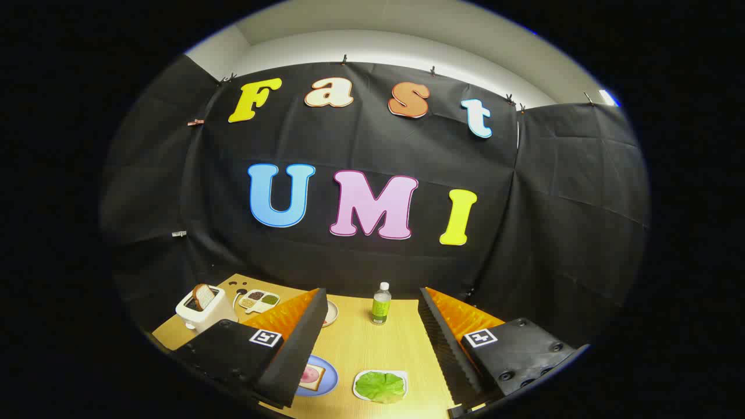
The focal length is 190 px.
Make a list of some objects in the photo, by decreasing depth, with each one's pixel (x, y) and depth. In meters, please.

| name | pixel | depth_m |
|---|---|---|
| colorful letter cutout | [462, 200] | 0.839 |
| colorful letter cutout | [356, 195] | 0.795 |
| colorful letter cutout | [476, 113] | 0.761 |
| colorful letter cutout | [261, 175] | 0.746 |
| colorful letter cutout | [409, 100] | 0.735 |
| colorful letter cutout | [335, 92] | 0.704 |
| clear plastic bottle | [382, 297] | 0.589 |

